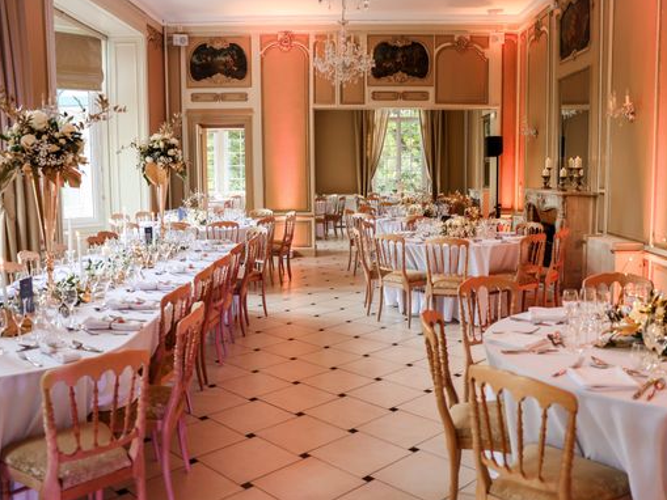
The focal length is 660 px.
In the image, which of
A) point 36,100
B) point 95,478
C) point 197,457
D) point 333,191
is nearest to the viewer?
point 95,478

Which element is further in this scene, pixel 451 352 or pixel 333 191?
pixel 333 191

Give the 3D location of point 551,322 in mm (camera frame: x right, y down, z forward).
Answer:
(1224, 409, 3679)

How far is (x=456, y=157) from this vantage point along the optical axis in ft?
57.2

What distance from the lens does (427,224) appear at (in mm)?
8320

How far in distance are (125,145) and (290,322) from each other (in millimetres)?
5254

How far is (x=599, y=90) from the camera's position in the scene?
807 centimetres

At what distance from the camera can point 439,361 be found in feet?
10.1

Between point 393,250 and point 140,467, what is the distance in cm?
486

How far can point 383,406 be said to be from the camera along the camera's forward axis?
4851 mm

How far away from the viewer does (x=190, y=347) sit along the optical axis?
3425 mm

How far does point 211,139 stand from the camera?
41.7 feet

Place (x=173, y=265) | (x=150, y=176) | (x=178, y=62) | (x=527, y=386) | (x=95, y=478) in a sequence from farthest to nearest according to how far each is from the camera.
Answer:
(x=178, y=62) > (x=150, y=176) > (x=173, y=265) > (x=95, y=478) > (x=527, y=386)

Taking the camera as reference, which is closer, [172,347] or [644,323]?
[644,323]

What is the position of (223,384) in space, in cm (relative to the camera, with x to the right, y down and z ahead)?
(-90, 109, 541)

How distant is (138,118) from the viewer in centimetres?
1098

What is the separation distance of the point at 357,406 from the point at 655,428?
2.67 metres

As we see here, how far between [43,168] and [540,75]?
330 inches

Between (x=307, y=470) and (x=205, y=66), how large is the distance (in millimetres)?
9725

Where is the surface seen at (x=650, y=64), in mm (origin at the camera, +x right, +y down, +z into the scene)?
(3298, -1929, 6733)

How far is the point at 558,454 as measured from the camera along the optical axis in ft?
8.87

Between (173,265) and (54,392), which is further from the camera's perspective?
(173,265)

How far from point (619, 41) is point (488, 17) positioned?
4.52 m
